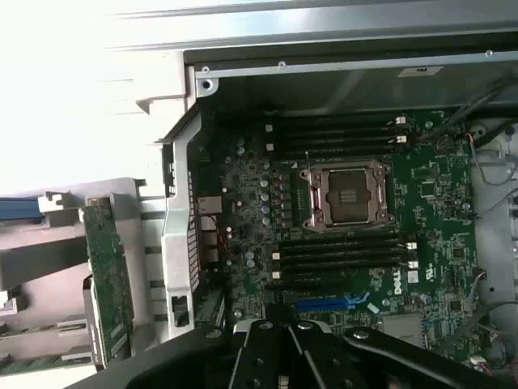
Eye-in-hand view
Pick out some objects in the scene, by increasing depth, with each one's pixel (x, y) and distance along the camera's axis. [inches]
1. green circuit board: [107, 258]; 12.3 in
2. blue plastic part: [344, 303]; 13.7 in
3. green circuit board: [265, 202]; 13.8 in

